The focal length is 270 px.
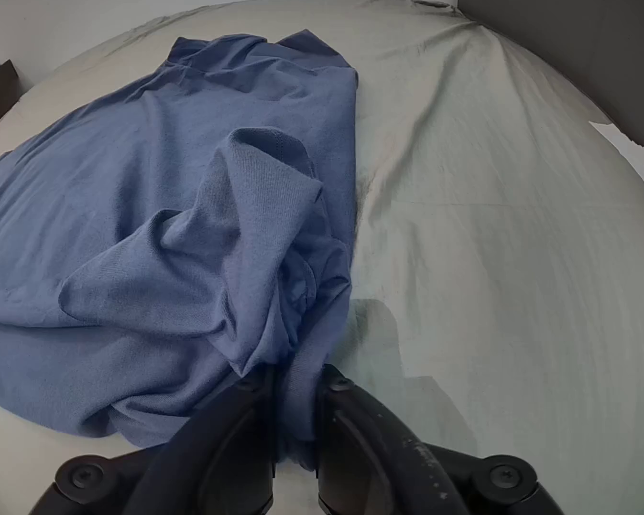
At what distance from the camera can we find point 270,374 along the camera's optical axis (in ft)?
0.300

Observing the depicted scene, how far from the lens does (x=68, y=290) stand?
106 millimetres

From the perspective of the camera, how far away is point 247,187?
0.100 meters

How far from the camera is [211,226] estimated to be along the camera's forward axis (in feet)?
0.364

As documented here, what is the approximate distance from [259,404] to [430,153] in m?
0.197

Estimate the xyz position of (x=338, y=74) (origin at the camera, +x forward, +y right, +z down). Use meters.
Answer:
(0.233, 0.020, -0.184)

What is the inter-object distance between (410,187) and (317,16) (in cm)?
58.2

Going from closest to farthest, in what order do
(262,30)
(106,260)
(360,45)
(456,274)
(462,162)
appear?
1. (106,260)
2. (456,274)
3. (462,162)
4. (360,45)
5. (262,30)

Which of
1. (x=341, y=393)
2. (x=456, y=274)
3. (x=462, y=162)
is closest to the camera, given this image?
(x=341, y=393)

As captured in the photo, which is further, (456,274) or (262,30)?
(262,30)

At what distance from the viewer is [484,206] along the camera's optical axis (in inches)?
6.46

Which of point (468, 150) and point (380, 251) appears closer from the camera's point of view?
point (380, 251)

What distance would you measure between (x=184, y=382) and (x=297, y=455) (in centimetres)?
6.4

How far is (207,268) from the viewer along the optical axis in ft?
0.389

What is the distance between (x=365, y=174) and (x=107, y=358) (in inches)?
7.53

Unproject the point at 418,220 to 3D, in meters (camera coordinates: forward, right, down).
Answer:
(0.156, 0.058, -0.022)

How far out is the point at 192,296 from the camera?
115 millimetres

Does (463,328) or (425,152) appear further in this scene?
(425,152)

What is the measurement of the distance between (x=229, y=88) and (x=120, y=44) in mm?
828

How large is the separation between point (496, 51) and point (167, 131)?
2.081 ft

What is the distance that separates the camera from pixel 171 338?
0.114 meters

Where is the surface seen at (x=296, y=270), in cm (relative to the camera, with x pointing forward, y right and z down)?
(11.3, -1.1, 0.5)

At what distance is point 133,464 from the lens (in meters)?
0.043
